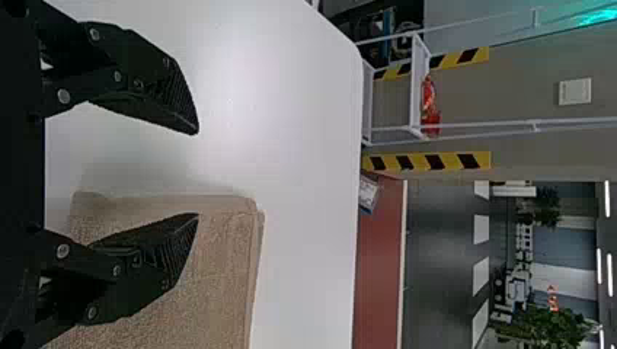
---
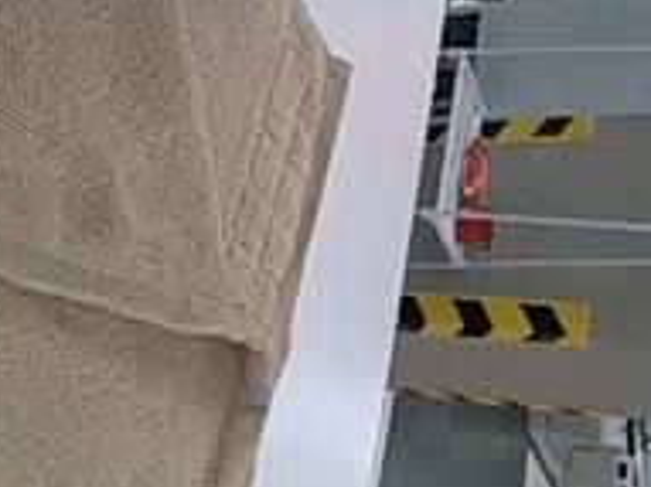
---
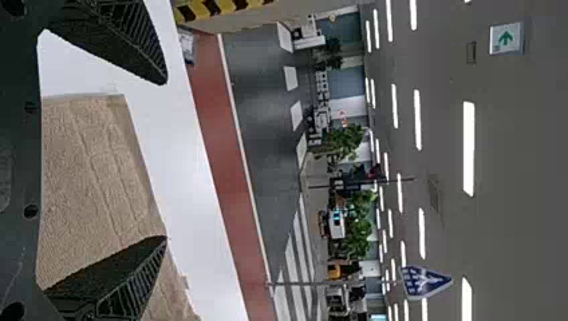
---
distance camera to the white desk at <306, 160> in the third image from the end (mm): 381
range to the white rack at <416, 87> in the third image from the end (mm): 1732
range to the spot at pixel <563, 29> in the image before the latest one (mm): 2414
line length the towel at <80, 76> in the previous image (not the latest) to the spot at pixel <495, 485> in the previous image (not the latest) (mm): 5490
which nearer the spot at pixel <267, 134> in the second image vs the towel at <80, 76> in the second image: towel at <80, 76> in the second image
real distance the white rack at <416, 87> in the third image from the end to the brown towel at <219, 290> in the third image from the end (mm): 1703
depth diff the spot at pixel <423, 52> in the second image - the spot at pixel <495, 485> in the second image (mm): -4678
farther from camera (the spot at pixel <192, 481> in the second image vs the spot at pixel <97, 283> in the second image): spot at pixel <192, 481> in the second image
